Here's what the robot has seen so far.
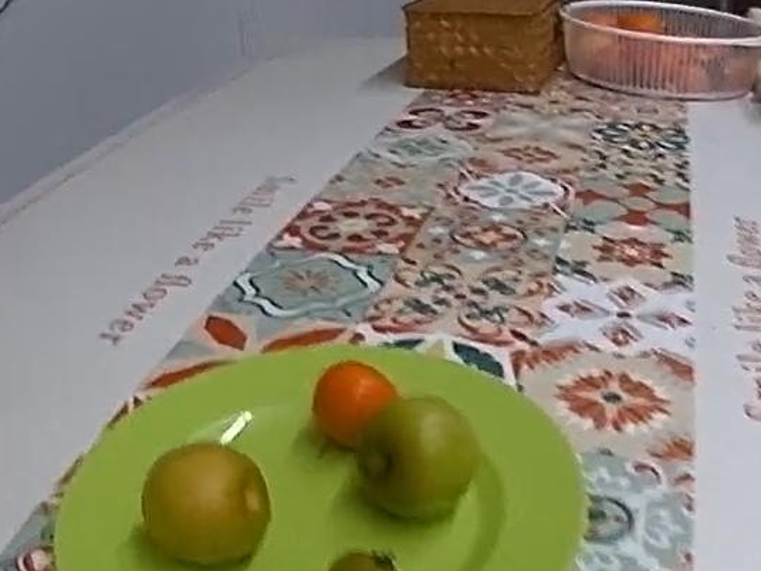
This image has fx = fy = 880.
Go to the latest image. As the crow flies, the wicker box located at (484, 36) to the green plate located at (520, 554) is 0.745 m.
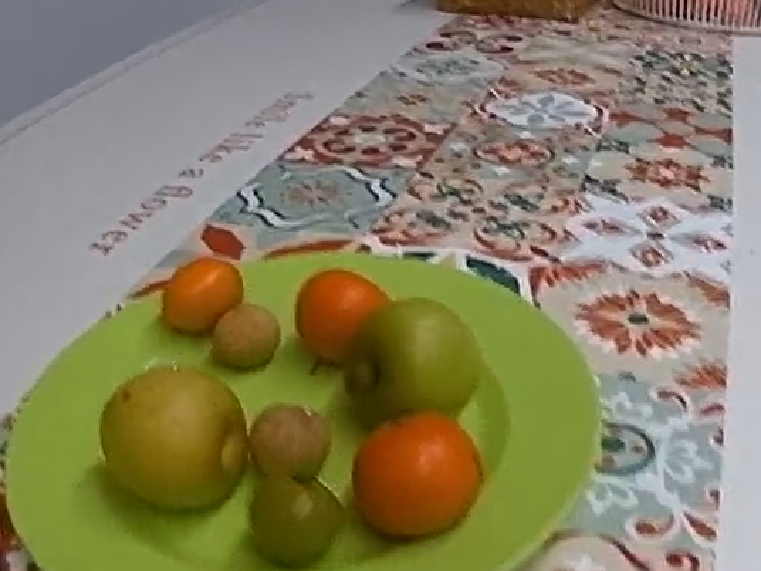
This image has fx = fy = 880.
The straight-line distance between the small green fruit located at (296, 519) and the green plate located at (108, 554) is 0.065 m.
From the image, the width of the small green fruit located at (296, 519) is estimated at 0.030 m.
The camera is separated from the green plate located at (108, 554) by 0.264 m.
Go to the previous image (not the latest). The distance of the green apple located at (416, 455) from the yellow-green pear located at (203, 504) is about 0.084 m.
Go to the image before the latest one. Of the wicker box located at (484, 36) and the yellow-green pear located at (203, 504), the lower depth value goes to the yellow-green pear.
